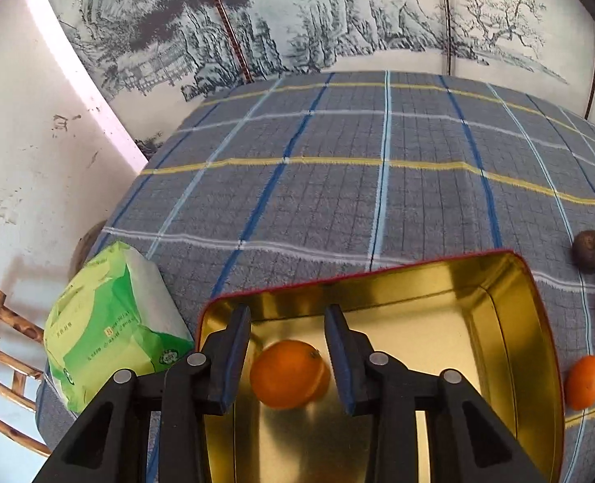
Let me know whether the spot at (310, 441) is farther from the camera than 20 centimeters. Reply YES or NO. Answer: NO
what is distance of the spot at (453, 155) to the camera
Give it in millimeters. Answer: around 214 millimeters
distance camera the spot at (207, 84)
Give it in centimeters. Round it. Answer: around 54 centimeters
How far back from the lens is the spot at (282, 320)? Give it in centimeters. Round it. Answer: around 16 centimeters
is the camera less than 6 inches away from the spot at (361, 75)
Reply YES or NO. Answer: NO
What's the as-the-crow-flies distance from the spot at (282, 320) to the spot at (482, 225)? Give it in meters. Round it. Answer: around 0.17 meters
